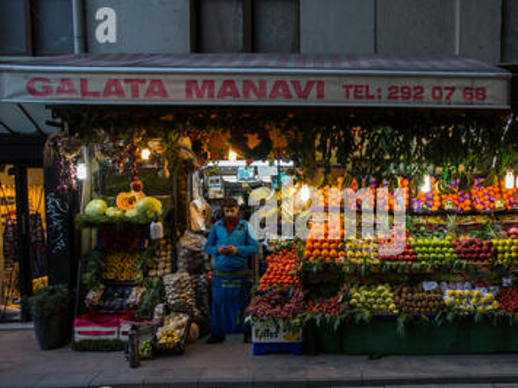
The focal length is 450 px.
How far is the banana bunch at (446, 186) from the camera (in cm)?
821.9
